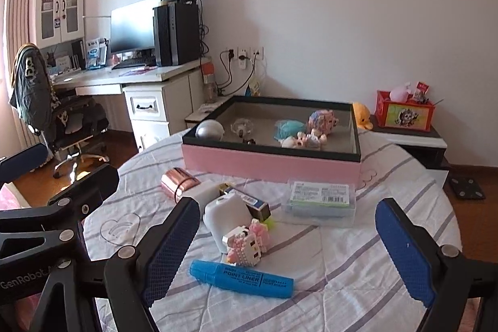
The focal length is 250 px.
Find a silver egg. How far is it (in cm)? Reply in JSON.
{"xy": [208, 129], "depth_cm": 39.6}
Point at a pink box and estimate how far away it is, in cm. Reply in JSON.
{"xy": [266, 161], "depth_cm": 36.0}
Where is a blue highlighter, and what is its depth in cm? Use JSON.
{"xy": [217, 274], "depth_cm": 20.4}
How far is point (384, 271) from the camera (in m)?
0.217
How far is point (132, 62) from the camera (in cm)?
150.4
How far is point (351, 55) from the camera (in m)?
1.425
